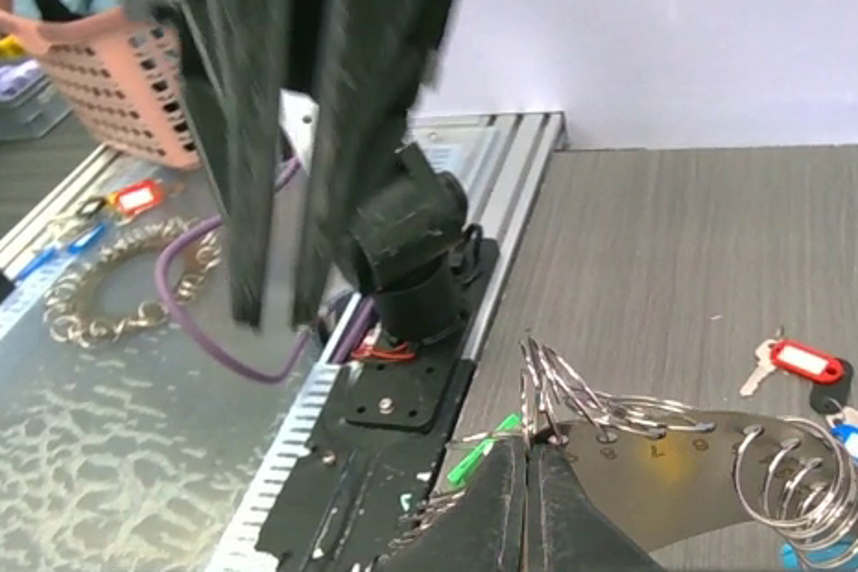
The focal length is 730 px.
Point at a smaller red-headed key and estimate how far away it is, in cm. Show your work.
Pixel: (792, 357)
Edges: (774, 350), (842, 375)
Span in pixels = √((842 - 774)² + (375 - 350)²) = 72 px
Physical span ≈ 4.6 cm
Depth = focal length · physical span / span in pixels = 730 · 4.6 / 72 = 46.6 cm
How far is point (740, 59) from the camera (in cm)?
66.1
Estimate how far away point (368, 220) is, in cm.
44.6
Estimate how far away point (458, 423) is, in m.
0.50
